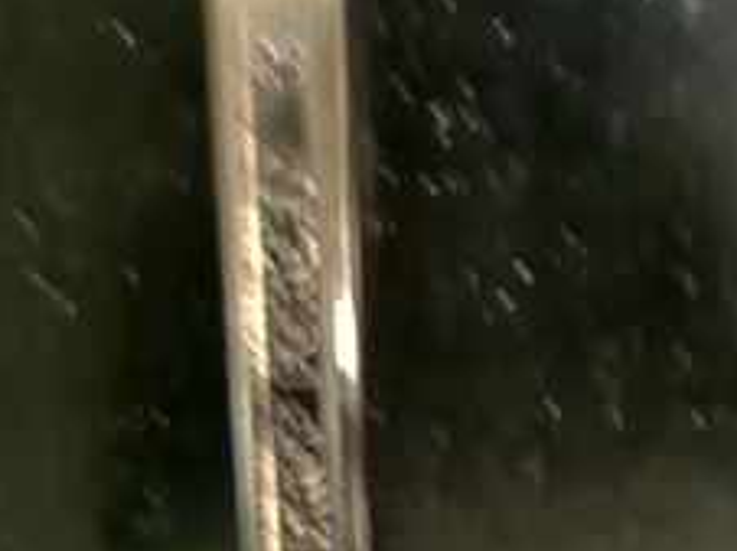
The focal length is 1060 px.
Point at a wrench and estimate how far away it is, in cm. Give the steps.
Position in the image: (285, 366)
Endpoints: (230, 370), (360, 361)
Apparent size = sqrt((360 - 230)^2 + (370 - 361)^2) = 130 px
Actual size: about 1.4 cm
Distance from the camera = focal length * actual size / apparent size = 1060 * 1.4 / 130 = 11.4 cm
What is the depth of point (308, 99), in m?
0.104
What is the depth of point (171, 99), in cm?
10.4
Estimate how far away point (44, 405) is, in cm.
11.5
